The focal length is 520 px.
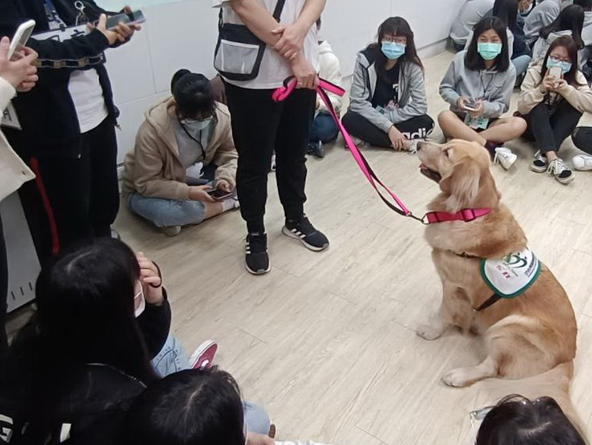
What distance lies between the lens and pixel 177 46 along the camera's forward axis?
10.7ft

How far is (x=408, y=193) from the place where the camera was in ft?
10.7

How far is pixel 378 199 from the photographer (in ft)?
10.4

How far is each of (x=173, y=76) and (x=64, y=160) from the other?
1.36m

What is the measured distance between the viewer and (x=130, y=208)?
10.0 ft

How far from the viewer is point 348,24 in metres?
4.48

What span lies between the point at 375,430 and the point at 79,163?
137cm

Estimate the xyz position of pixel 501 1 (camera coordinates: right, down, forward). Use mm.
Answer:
(2015, -2177, 4664)

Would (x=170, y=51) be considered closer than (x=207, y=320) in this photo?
No

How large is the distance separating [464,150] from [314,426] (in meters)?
1.16

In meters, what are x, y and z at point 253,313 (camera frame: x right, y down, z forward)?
(-0.16, 0.38, 2.37)

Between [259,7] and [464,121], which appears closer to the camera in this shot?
[259,7]

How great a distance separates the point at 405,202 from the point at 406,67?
43.2 inches

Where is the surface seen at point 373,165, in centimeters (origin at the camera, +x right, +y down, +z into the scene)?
(57, -42, 364)

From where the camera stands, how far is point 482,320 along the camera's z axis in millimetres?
2034

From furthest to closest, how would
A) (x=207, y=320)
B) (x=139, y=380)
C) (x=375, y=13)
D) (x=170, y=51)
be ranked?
(x=375, y=13) → (x=170, y=51) → (x=207, y=320) → (x=139, y=380)

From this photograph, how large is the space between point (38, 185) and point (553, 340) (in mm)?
1856

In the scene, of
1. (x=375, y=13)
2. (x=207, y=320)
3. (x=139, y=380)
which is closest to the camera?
(x=139, y=380)

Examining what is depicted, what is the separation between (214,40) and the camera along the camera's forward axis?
344 cm

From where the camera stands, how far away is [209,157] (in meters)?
3.05

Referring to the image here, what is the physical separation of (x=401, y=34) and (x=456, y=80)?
0.71m

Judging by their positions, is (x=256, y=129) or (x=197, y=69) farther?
(x=197, y=69)

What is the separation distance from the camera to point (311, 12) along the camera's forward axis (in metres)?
2.14
